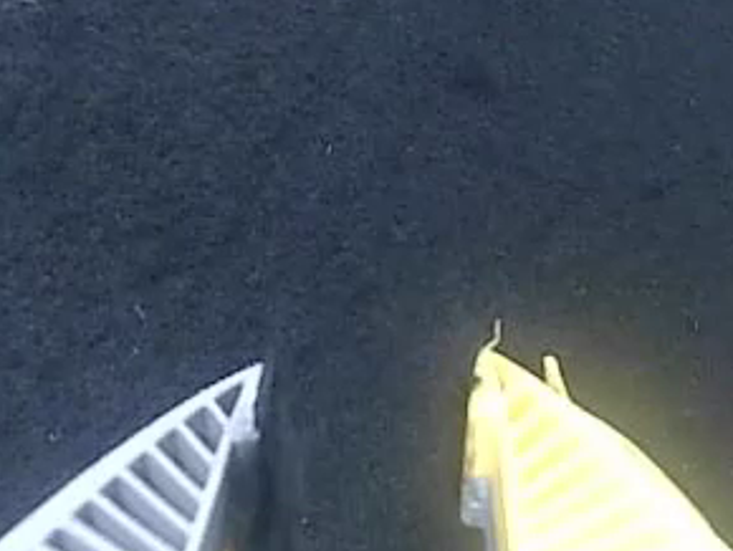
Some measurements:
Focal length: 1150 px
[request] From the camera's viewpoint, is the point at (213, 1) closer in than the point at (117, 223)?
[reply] No
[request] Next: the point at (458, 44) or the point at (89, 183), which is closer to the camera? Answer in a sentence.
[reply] The nearer one is the point at (89, 183).
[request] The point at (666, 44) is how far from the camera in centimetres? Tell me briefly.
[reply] 29.8 centimeters from the camera.
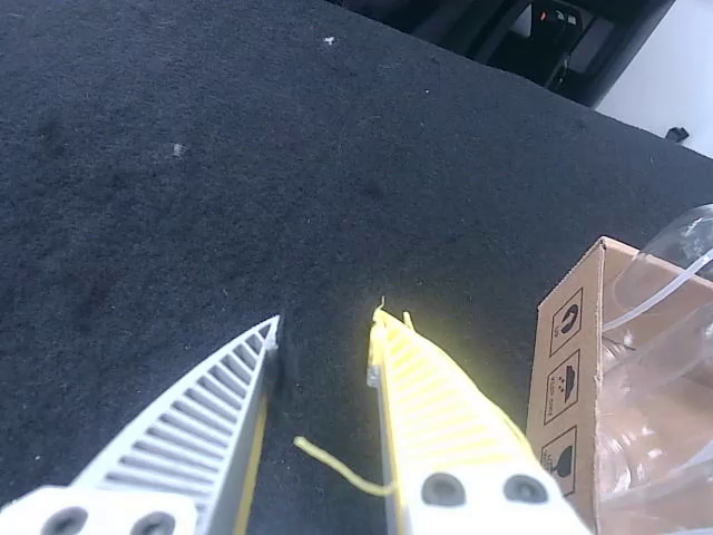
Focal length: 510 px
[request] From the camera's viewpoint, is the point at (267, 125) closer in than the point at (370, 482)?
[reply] No
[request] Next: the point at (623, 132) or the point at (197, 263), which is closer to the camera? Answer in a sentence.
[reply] The nearer one is the point at (197, 263).
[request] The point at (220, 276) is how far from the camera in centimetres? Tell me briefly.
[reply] 21.9 centimeters from the camera.
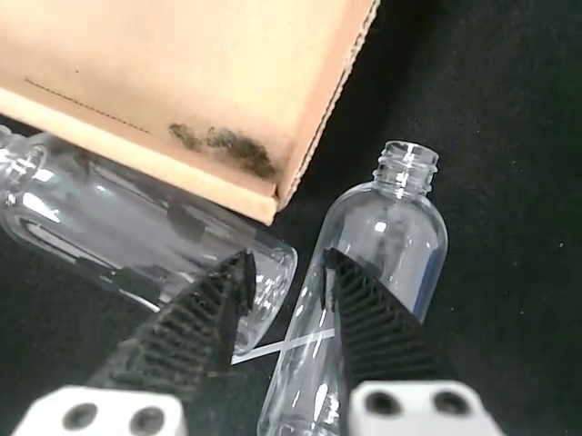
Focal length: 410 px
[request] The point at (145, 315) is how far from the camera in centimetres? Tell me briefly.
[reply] 16.1 centimeters from the camera.
